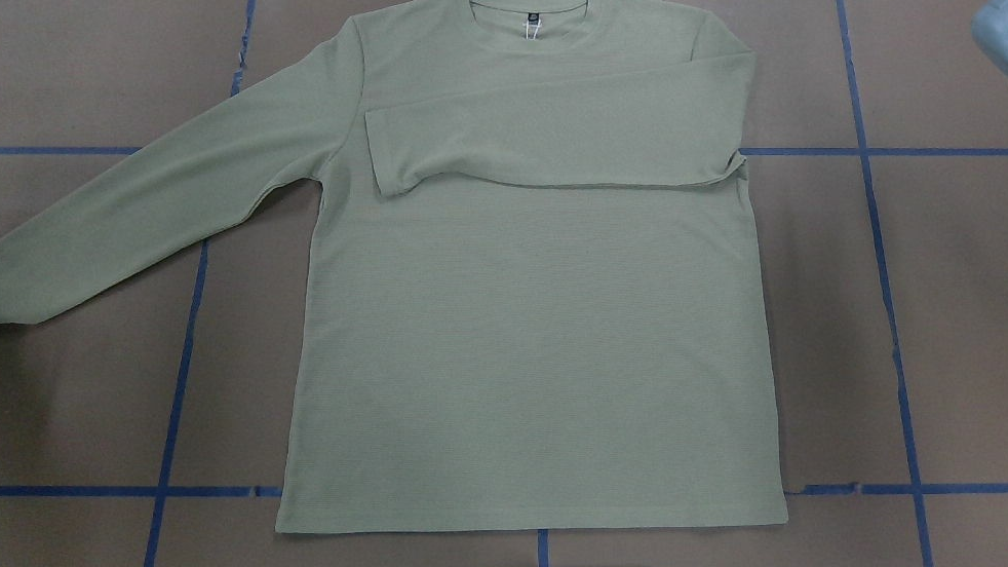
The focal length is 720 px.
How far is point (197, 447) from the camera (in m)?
0.765
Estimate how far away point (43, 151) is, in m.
0.889
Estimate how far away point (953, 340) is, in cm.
82.0
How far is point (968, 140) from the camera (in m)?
0.907
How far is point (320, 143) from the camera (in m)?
0.888
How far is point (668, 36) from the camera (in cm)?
96.0
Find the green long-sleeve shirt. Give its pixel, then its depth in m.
(527, 280), 0.834 m
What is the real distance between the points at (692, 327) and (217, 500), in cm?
54.0
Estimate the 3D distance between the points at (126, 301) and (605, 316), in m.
0.548
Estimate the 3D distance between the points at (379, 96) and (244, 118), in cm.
16.8
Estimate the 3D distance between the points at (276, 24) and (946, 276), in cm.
90.4
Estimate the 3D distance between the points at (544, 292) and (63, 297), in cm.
54.8
